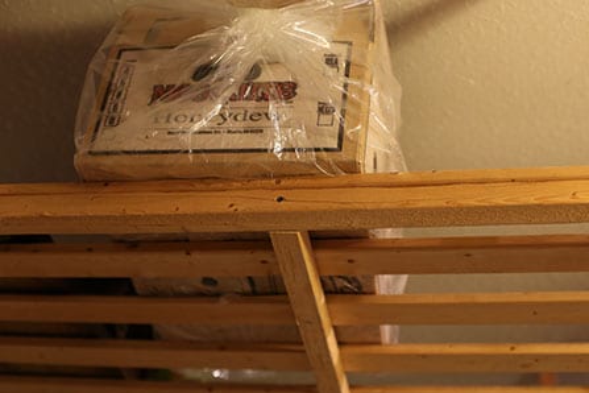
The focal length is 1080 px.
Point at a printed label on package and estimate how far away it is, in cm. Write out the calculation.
Position in the image: (224, 119)
Opposite edges: (100, 114), (345, 103)
Size in the image = √((345 − 100)² + (114 − 103)²) = 245 px
Physical size ≈ 32.0 cm
Distance = focal length × physical size / size in the image = 1080 × 32.0 / 245 = 141.1 cm
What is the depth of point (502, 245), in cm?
142.9
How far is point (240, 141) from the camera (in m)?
1.38
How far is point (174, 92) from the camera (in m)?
1.44
